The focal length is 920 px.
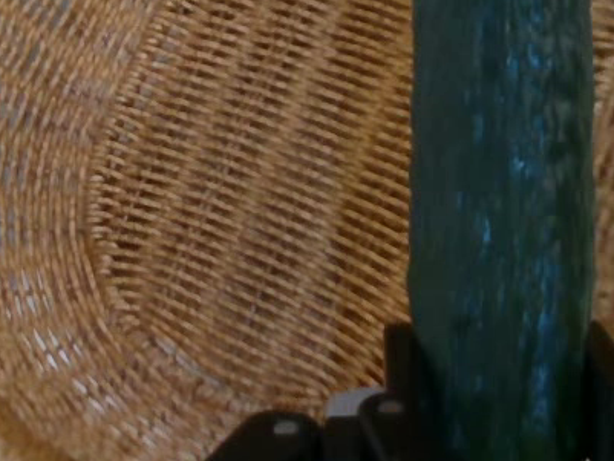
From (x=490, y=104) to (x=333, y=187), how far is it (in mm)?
174

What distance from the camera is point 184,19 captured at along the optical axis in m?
0.356

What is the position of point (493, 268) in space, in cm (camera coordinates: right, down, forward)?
(3.1, 0.6, 15.3)

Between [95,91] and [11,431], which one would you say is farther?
[95,91]

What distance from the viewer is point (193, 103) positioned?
34.7 centimetres

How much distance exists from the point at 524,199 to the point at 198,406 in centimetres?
18.4

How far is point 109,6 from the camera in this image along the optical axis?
35.3cm

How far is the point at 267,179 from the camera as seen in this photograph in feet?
1.090

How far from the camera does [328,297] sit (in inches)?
12.34

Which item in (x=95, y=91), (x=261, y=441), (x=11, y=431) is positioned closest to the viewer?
(x=261, y=441)

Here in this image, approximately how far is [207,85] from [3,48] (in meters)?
0.073

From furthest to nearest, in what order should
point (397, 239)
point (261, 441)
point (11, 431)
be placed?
1. point (397, 239)
2. point (11, 431)
3. point (261, 441)

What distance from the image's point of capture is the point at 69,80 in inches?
13.66

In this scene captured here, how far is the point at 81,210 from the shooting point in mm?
339

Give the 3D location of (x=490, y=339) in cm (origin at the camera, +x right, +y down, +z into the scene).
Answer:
(3.0, 1.8, 15.4)

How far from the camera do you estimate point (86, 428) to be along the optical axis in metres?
0.289

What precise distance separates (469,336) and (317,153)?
18.3cm

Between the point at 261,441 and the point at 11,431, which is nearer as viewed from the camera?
the point at 261,441

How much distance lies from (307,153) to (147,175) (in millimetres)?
60

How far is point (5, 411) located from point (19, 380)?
0.76 inches

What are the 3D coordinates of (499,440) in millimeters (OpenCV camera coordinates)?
(32, 35, 154)

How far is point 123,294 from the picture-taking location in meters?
0.328

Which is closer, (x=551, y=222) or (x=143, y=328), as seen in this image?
(x=551, y=222)
